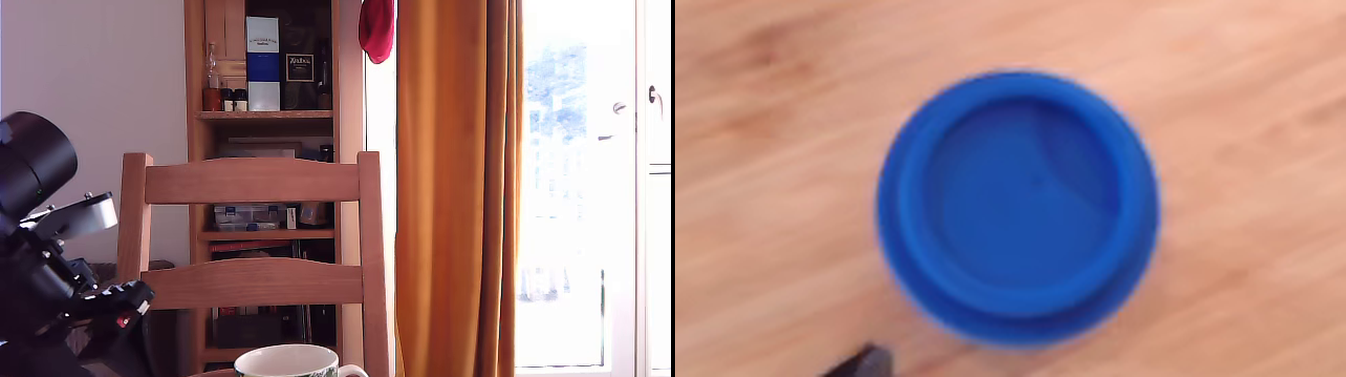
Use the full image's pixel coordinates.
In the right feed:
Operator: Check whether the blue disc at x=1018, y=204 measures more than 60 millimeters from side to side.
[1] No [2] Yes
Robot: 1
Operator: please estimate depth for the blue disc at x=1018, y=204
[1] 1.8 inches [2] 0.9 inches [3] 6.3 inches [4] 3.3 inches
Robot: 3
